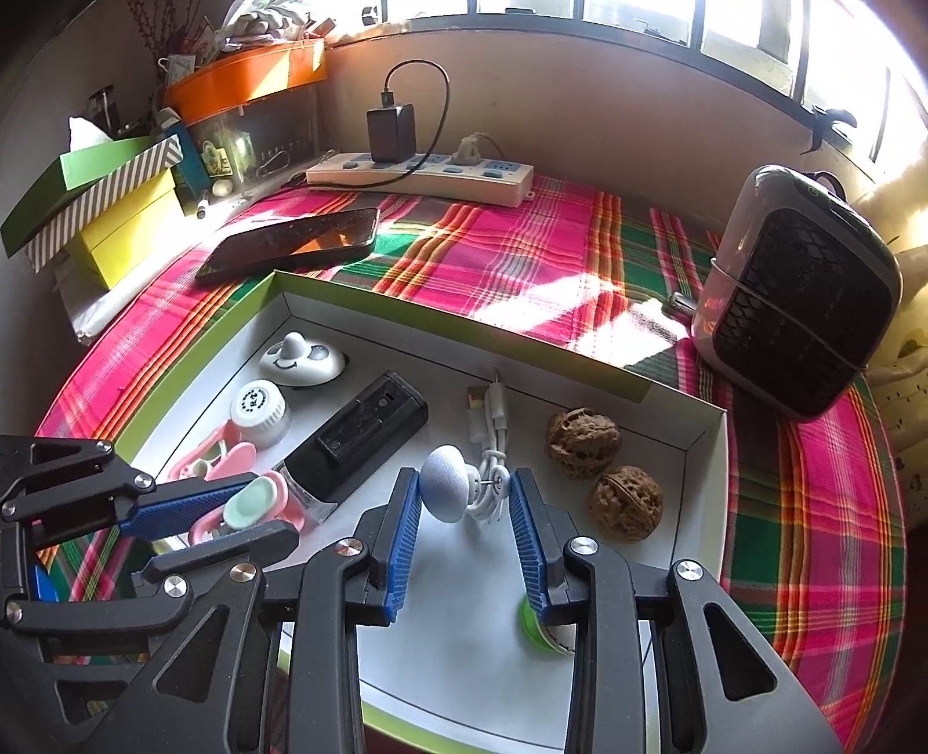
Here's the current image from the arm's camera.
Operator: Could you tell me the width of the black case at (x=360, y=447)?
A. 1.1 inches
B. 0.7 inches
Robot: A.
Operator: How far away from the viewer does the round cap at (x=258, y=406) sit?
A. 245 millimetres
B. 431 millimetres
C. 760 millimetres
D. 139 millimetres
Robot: D.
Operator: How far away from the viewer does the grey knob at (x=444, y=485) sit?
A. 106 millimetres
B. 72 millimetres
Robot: A.
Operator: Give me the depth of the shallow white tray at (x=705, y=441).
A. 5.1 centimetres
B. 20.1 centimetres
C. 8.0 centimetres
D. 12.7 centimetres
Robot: D.
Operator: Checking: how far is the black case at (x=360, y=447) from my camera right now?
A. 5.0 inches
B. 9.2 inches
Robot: A.
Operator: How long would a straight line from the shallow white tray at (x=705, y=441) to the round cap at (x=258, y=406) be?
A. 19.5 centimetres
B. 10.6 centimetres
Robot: A.
